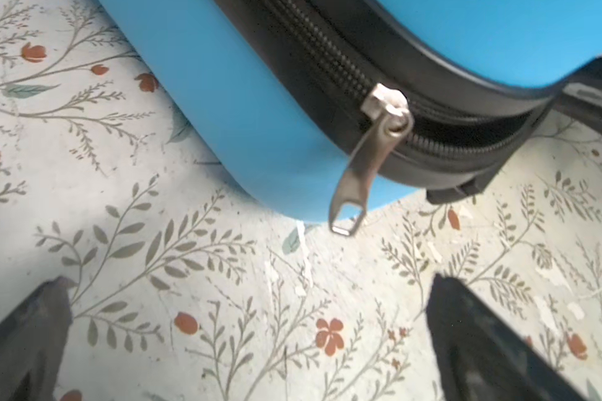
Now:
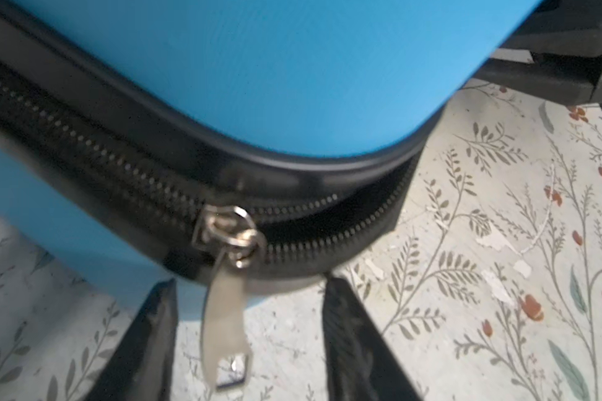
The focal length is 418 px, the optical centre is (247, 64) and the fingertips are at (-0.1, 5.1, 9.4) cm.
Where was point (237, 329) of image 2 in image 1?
[361, 196]
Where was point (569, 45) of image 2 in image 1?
out of view
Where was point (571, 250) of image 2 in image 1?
out of view
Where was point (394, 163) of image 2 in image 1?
[519, 107]
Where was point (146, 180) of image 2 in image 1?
[335, 51]
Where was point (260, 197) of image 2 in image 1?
[417, 93]
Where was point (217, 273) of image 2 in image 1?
[370, 136]
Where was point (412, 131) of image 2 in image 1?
[542, 85]
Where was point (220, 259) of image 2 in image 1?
[377, 125]
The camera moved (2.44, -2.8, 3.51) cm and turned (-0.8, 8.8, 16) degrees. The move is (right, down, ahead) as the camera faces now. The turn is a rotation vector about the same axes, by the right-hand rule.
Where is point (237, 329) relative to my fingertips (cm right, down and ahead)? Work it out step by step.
Same point in image 1: (361, 196)
Lens distortion: small
Corrected for the turn = (361, 196) rotated by (0.8, -8.8, -16) degrees = (324, 159)
Shift in y = 159 - 329 = -170 px
Pixels from centre = 159 - 64 = 95 px
Depth = (focal length * move down - pixels from centre * move ahead) / shift = (418 * (-2.8) - 95 * 3.51) / (-170) = (-1170.4 - 333.45) / (-170) = -1503.85 / (-170) = 8.8 cm
Right of the camera ~ -0.2 cm
Down from the camera ~ 5.2 cm
From the fingertips = (right, down, depth) - fingertips = (-0.2, 5.2, 8.8) - (-0.1, 5.1, 9.4) = (-0.1, 0.1, -0.6) cm
Would closing now pinch that exact spot? yes
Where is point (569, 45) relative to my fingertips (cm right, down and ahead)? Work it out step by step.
Same point in image 1: out of view, so can't triangulate
Depth ~ 17.8 cm
Right of the camera = (x - centre x) * depth / focal length = (569 - 247) * 17.8 / 418 = 13.7 cm
Down from the camera = (y - centre y) * depth / focal length = (45 - 64) * 17.8 / 418 = -0.8 cm
From the fingertips = (right, down, depth) - fingertips = (13.7, -0.8, 17.8) - (-0.1, 5.1, 9.4) = (13.8, -5.9, 8.4) cm
Would closing now pinch that exact spot? no
